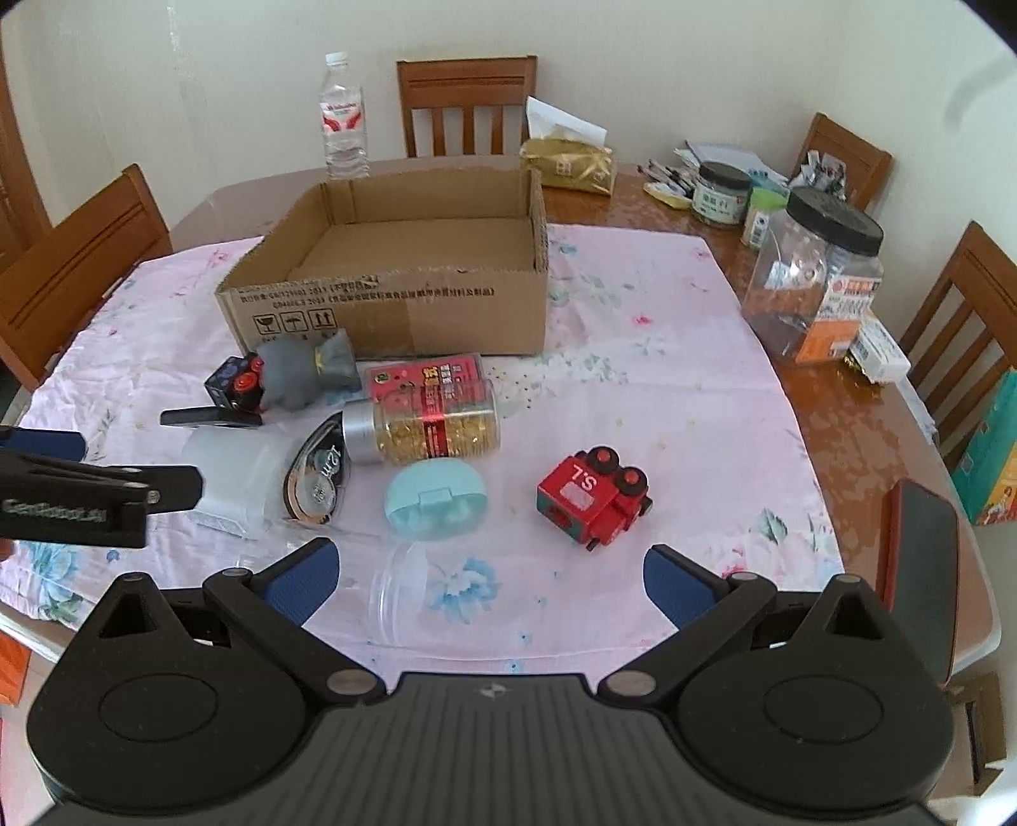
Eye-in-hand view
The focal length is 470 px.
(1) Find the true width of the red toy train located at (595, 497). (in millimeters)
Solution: Approx. 52 mm.
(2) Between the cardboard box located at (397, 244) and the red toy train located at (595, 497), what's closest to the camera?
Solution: The red toy train.
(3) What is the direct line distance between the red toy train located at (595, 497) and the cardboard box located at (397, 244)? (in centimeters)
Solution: Approx. 35.2 cm.
